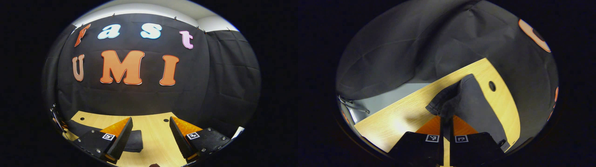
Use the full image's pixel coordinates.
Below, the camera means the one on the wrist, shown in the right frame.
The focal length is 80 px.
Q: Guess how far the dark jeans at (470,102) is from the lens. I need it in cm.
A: 20.7 centimetres.
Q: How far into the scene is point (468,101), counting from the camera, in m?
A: 0.206 metres.
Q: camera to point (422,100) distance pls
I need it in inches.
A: 6.8 inches.
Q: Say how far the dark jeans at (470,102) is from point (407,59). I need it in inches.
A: 19.4 inches.
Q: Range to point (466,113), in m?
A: 0.186 metres.
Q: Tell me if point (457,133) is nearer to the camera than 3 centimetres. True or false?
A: False.
